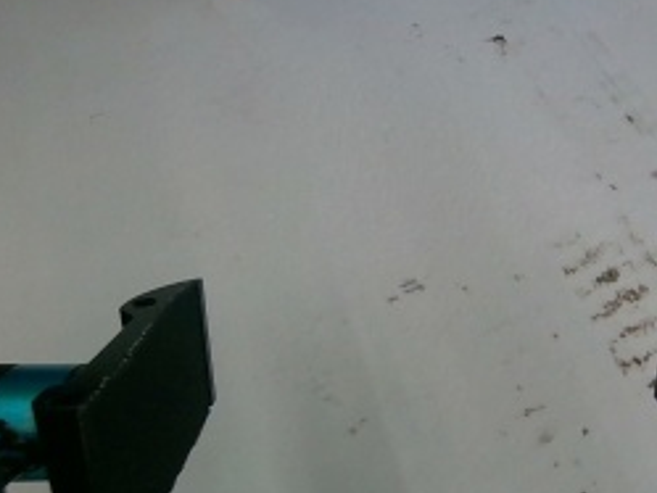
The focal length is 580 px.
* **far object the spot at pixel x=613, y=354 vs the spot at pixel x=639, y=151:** the spot at pixel x=639, y=151
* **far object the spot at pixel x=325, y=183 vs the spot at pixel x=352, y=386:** the spot at pixel x=325, y=183
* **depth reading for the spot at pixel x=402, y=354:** 21.5 centimetres
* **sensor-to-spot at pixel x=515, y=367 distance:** 21.0 centimetres
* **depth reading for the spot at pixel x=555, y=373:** 20.8 centimetres
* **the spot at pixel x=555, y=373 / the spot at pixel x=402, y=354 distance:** 5.8 centimetres
